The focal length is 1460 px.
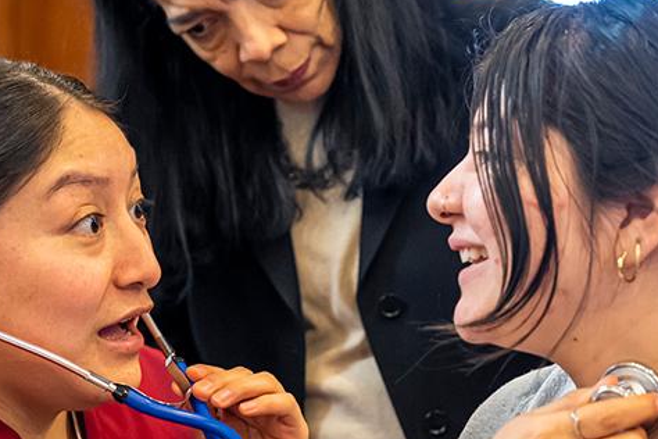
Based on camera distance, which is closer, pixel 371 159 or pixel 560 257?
pixel 560 257

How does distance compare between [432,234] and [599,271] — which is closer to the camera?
[599,271]

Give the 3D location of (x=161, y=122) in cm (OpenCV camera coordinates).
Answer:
(-23, -13, 199)

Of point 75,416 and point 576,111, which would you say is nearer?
point 576,111

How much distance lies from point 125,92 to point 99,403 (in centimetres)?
60

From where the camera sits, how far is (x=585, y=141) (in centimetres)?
129

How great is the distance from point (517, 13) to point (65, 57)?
1403 millimetres

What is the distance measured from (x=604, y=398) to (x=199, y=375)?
51 cm

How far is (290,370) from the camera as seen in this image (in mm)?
1868

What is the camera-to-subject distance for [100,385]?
4.71 feet

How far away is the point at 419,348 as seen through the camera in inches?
71.0

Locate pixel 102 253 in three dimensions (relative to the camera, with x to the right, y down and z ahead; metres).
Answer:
(-0.23, 0.03, 1.47)

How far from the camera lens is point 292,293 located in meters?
1.88

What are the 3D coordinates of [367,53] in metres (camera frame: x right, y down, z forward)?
(0.05, -0.21, 1.82)

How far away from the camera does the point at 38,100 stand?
1.51m

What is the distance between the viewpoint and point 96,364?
1.47m

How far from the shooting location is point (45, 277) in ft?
4.72

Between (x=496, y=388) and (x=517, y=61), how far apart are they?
0.62m

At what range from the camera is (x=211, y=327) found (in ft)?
6.29

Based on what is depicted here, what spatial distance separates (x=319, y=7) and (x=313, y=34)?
3 cm

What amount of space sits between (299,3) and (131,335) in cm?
50
